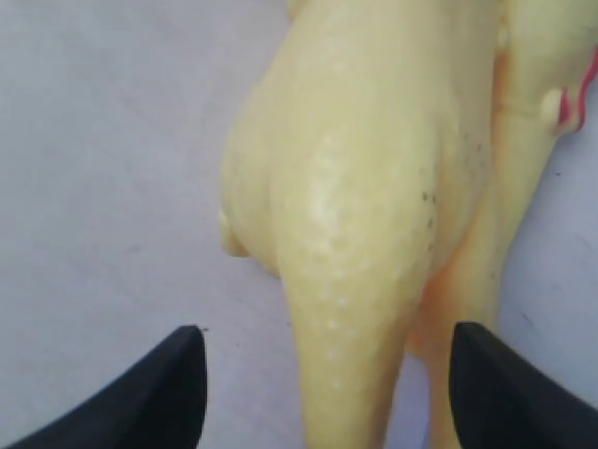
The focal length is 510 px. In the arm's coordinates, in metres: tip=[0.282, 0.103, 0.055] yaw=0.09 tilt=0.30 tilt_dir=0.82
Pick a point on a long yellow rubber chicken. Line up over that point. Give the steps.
Long yellow rubber chicken: at (391, 140)
Going straight down, the gripper lands at: (327, 360)
Error right in the picture ≈ 0.012 m
Error up in the picture ≈ 0.051 m
Picture right, in the arm's axes = (cos(yaw), sin(yaw)) = (cos(0.09), sin(0.09)) = (0.996, 0.090)
Picture up, in the arm's axes = (-sin(yaw), cos(yaw)) = (-0.090, 0.996)
Move = error right × picture right + error up × picture up = 0.012 × (0.996, 0.090) + 0.051 × (-0.090, 0.996) = (0.007, 0.052) m
Goal = tip + move = (0.282, 0.103) + (0.007, 0.052) = (0.289, 0.155) m
Distance to move = √(0.007² + 0.052²) = 0.052 m
Already lined up (within 0.02 m)? 0.052 ≥ 0.02, so no
